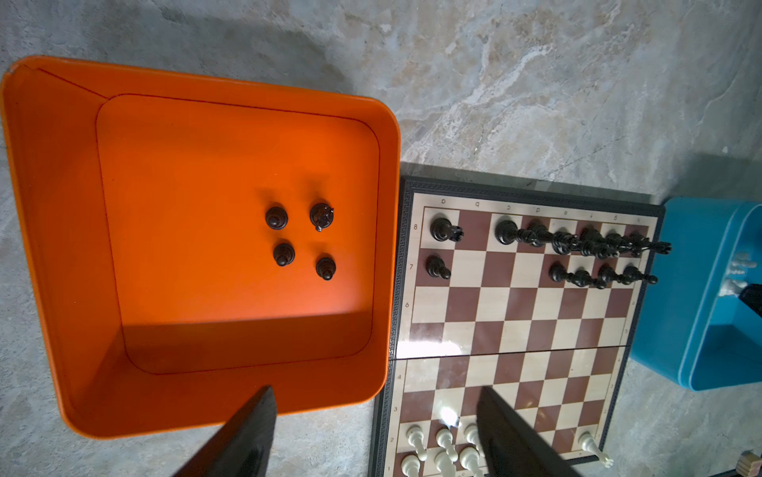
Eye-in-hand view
In the gripper frame, what is the left/right and up/down move toward the orange tray @ (62, 247), in meters? A rough figure will do. Answer: left: 0.17 meters, up: 0.02 meters
Along the approach direction, how far must the gripper still advance to reach the orange tray @ (62, 247), in meters? A rough figure will do. Answer: ~0.07 meters
